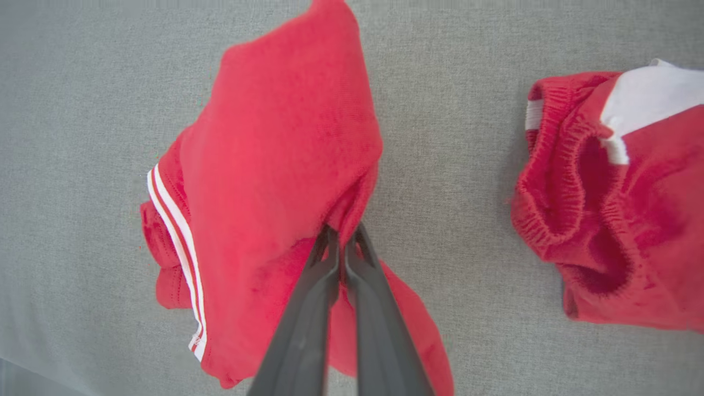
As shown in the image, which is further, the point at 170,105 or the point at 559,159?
the point at 170,105

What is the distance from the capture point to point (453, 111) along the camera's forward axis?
185 millimetres

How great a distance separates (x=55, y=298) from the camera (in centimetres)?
25.6

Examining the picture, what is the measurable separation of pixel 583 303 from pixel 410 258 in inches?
4.05

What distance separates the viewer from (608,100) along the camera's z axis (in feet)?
0.43

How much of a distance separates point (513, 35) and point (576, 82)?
6.4 centimetres

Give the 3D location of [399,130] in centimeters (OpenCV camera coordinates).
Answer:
(3.5, -4.7, 19.0)

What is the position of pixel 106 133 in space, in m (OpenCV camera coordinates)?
(-0.221, -0.058, 0.239)

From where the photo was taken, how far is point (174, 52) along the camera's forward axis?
0.763 feet

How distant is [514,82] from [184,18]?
280 millimetres

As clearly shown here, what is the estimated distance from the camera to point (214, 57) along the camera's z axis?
22.3cm

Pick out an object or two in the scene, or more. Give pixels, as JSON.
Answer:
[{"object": "garment", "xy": [275, 165]}]

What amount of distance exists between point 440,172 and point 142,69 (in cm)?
27.4

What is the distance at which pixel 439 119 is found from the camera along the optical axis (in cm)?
18.6

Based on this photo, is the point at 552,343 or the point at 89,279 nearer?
the point at 552,343

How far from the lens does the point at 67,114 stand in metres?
0.25

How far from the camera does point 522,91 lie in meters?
0.18

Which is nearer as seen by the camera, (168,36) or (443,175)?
(443,175)
